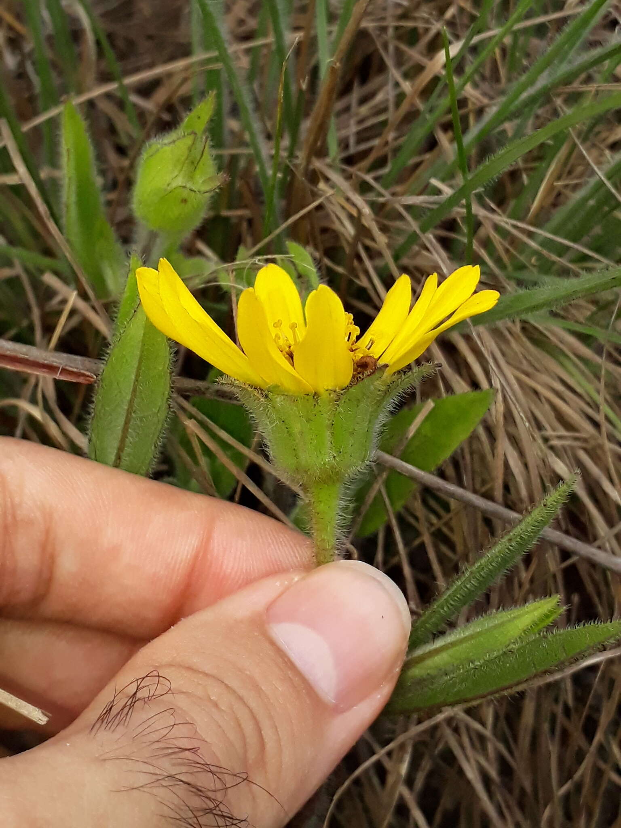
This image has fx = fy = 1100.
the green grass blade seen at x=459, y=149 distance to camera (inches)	7
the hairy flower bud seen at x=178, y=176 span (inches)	1
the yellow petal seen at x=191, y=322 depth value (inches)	5
